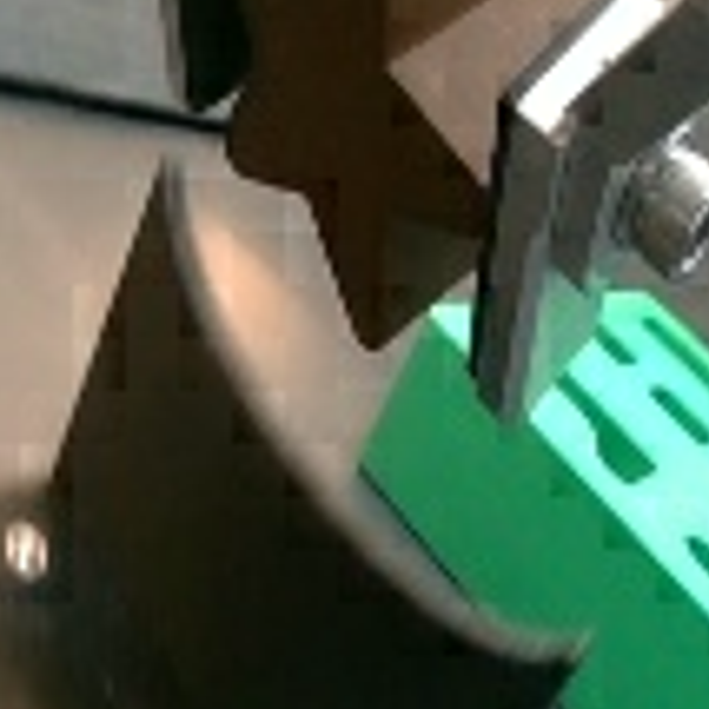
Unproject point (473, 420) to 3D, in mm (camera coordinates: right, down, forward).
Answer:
(38, 16, 333)

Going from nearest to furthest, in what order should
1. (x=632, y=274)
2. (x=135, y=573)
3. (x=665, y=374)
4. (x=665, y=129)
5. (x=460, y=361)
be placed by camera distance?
(x=665, y=129) < (x=135, y=573) < (x=460, y=361) < (x=665, y=374) < (x=632, y=274)

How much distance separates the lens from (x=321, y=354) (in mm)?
402

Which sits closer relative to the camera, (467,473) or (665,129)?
(665,129)

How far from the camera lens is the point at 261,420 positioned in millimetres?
216

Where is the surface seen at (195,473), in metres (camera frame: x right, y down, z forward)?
(-0.035, 0.020, 0.226)

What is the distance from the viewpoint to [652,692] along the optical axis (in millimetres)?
305

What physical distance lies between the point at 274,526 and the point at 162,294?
1.87 inches

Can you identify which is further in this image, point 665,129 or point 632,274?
point 632,274

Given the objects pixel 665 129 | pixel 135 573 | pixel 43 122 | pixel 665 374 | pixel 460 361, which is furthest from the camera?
pixel 665 374

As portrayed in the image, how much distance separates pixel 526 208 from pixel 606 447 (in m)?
0.270

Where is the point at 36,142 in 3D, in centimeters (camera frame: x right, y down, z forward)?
(-12.1, -6.1, 39.1)

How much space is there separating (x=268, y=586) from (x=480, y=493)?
0.427 feet

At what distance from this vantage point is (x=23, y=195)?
36.0 cm

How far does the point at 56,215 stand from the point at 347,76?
251 millimetres

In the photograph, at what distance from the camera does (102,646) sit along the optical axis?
222mm

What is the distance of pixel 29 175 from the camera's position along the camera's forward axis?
0.371 m

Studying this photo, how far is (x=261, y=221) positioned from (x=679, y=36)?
0.370 meters

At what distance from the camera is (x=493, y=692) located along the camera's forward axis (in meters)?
0.188

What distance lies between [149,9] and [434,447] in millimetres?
226

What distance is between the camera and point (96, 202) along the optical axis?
38.6 centimetres

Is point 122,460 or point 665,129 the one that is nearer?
point 665,129

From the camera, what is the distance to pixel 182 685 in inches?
8.97
